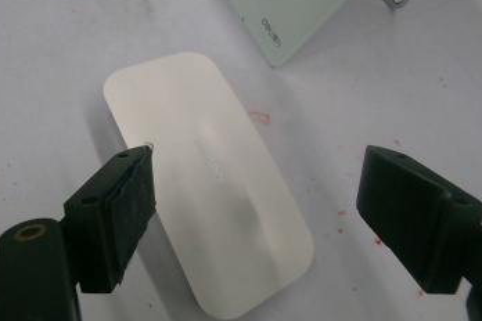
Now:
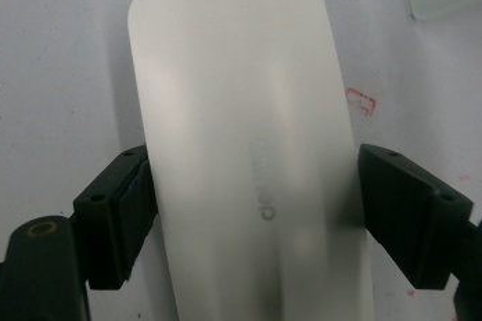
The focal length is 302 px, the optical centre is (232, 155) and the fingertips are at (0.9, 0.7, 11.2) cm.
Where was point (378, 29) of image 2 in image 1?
[255, 76]
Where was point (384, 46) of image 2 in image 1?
[262, 84]
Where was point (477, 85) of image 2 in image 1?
[324, 94]
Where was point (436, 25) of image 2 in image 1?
[287, 68]
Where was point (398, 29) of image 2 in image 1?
[266, 74]
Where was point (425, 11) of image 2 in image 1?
[278, 61]
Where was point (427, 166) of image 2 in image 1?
[315, 145]
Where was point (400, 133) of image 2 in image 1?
[291, 129]
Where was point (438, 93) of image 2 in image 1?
[304, 102]
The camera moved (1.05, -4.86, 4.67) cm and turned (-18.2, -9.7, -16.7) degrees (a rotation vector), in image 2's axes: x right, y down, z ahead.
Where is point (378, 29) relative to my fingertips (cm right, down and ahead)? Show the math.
Same point in image 1: (255, 76)
Lens distortion: small
With the camera's turn undone = (255, 76) rotated by (18.2, 9.7, 16.7) degrees = (357, -23)
Shift in y = -23 − 29 = -52 px
Pixels from centre = -23 − 155 = -178 px
Depth = (focal length × move down − pixels from centre × move ahead) / shift = (302 × (-4.86) − (-178) × 4.67) / (-52) = (-1467.72 − (-831.26)) / (-52) = -636.46 / (-52) = 12.2 cm
Right of the camera = (x − centre x) × depth / focal length = (378 − 232) × 12.2 / 302 = 5.9 cm
Down from the camera = (y − centre y) × depth / focal length = (29 − 155) × 12.2 / 302 = -5.1 cm
Offset = (right, down, depth) − fingertips = (5.9, -5.1, 12.2) − (0.9, 0.7, 11.2) = (5.0, -5.8, 1.0) cm
Would closing now pinch that exact spot? no
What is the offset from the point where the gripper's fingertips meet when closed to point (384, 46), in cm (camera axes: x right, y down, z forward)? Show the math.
Same point in image 1: (262, 84)
Lens distortion: small
With the camera's turn undone = (262, 84) rotated by (18.2, 9.7, 16.7) degrees = (361, -11)
Shift in y = -11 − 46 = -57 px
Pixels from centre = -11 − 155 = -166 px
Depth = (focal length × move down − pixels from centre × move ahead) / shift = (302 × (-4.86) − (-166) × 4.67) / (-57) = (-1467.72 − (-775.22)) / (-57) = -692.5 / (-57) = 12.1 cm
Right of the camera = (x − centre x) × depth / focal length = (384 − 232) × 12.1 / 302 = 6.1 cm
Down from the camera = (y − centre y) × depth / focal length = (46 − 155) × 12.1 / 302 = -4.4 cm
Offset = (right, down, depth) − fingertips = (6.1, -4.4, 12.1) − (0.9, 0.7, 11.2) = (5.2, -5.1, 0.9) cm
Would closing now pinch that exact spot? no
